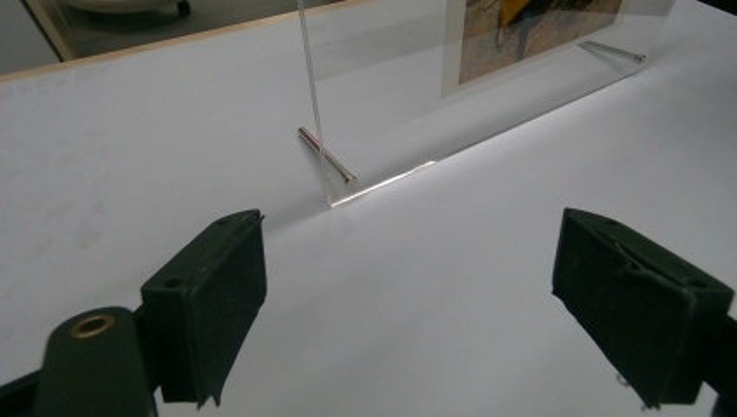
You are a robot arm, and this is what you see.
Question: Camera distance of the point at (244, 186) in millimeters?
Answer: about 235 mm

Question: Of the point at (630, 337) and the point at (593, 143), which lies nearer to the camera?
Answer: the point at (630, 337)

Question: Would the point at (588, 66) be more than 830 mm from the camera in this shot? Answer yes or no.
Answer: no

Question: From the camera's viewpoint, is the point at (574, 334) closer in than the point at (520, 231)? Answer yes or no.
Answer: yes

